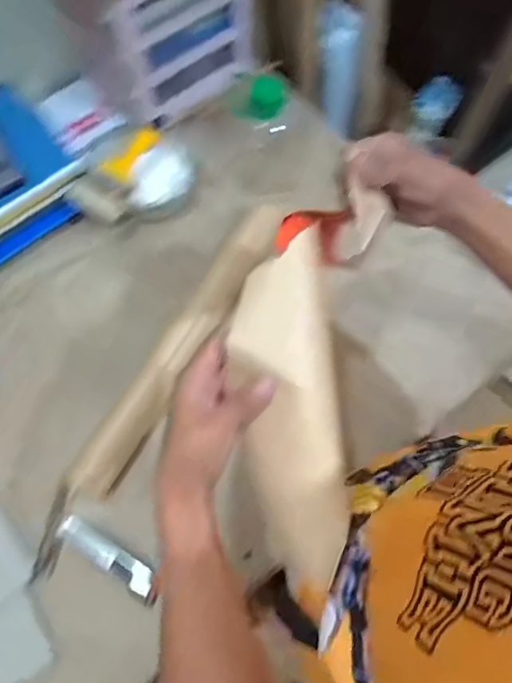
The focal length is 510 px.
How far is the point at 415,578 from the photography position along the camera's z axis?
32.5cm

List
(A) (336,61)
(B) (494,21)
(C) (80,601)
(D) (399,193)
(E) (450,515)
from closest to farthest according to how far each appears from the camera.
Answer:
(E) (450,515) → (D) (399,193) → (C) (80,601) → (B) (494,21) → (A) (336,61)

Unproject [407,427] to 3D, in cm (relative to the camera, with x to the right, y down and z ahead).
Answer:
(22.3, 12.6, 74.8)

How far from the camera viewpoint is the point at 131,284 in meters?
0.753

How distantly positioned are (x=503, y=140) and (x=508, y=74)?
9.55 inches

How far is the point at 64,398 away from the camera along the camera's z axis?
736 millimetres

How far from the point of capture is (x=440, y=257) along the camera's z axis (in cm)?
75.6

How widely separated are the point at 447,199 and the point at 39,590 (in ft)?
2.124

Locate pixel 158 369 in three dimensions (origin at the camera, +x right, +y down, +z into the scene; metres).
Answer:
(-0.148, 0.042, 0.767)

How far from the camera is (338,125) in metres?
1.210

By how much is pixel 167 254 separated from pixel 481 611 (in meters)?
0.615

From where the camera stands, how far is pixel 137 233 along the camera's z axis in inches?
29.50

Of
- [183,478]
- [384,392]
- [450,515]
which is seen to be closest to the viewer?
[450,515]

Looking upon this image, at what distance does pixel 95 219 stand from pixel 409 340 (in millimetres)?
491

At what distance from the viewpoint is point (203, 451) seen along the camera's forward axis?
1.281ft

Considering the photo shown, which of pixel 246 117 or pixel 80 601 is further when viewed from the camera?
pixel 246 117

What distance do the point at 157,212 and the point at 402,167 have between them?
0.424 m

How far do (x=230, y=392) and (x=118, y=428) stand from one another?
1.308ft

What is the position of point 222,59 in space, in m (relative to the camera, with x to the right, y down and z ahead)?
(-0.058, -0.481, 0.866)

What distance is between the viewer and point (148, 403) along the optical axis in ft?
2.503

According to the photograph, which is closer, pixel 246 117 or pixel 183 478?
pixel 183 478

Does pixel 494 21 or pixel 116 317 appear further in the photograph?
pixel 494 21

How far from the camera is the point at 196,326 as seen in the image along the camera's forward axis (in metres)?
0.765
